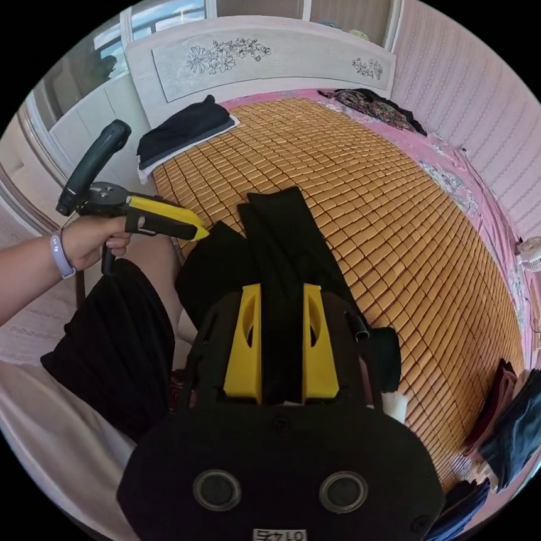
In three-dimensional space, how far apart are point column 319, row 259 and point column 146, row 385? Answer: 0.328 m
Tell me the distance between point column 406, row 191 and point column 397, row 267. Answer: 0.269 m
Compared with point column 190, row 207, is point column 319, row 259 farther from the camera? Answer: No
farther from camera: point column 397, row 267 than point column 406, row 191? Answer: No
